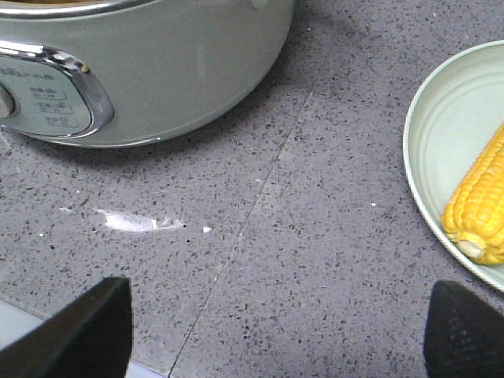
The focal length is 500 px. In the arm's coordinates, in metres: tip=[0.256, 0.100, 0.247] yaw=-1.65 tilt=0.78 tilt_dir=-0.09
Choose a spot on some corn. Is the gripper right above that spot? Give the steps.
Corn: at (496, 207)
Going straight down, the gripper lands at: (277, 371)
Offset right in the picture ~ 0.120 m
Offset up in the picture ~ 0.085 m
Picture right, in the arm's axes = (cos(yaw), sin(yaw)) = (cos(-1.65), sin(-1.65)) = (-0.079, -0.997)
Picture up, in the arm's axes = (-sin(yaw), cos(yaw)) = (0.997, -0.079)
Move = offset right * picture right + offset up * picture up = 0.120 * (-0.079, -0.997) + 0.085 * (0.997, -0.079) = (0.075, -0.126) m
Target = tip + move = (0.256, 0.100) + (0.075, -0.126) = (0.331, -0.026) m
Distance to move = sqrt(0.075**2 + (-0.126)**2) = 0.147 m
Lined up (within 0.02 m)? 0.147 >= 0.02, so no
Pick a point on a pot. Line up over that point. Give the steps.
Pot: at (139, 67)
Going straight down, the gripper lands at: (277, 371)
Offset right in the picture ~ -0.075 m
Offset up in the picture ~ 0.140 m
Picture right, in the arm's axes = (cos(yaw), sin(yaw)) = (cos(-1.65), sin(-1.65)) = (-0.079, -0.997)
Picture up, in the arm's axes = (-sin(yaw), cos(yaw)) = (0.997, -0.079)
Move = offset right * picture right + offset up * picture up = -0.075 * (-0.079, -0.997) + 0.140 * (0.997, -0.079) = (0.146, 0.064) m
Target = tip + move = (0.256, 0.100) + (0.146, 0.064) = (0.402, 0.164) m
Distance to move = sqrt(0.146**2 + 0.064**2) = 0.159 m
Already lined up (within 0.02 m)? 0.159 >= 0.02, so no
